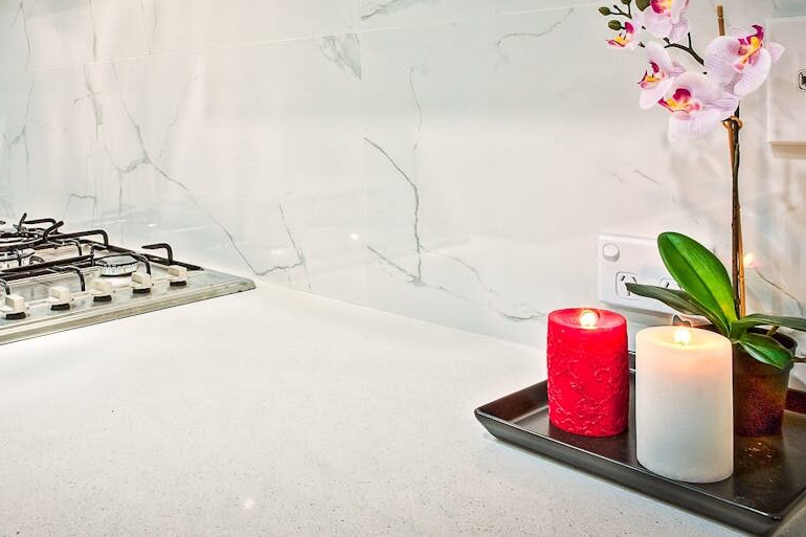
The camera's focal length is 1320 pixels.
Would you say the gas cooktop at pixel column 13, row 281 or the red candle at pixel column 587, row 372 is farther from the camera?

the gas cooktop

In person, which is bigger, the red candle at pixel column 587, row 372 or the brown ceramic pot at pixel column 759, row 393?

the red candle

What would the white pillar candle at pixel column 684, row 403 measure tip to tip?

12.5cm

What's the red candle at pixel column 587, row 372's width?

7.0cm

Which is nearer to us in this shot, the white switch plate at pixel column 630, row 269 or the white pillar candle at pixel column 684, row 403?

the white pillar candle

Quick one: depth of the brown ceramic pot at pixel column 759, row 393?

111.9cm

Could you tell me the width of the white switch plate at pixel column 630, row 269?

10.1cm

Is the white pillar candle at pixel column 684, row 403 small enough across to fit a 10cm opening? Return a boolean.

true

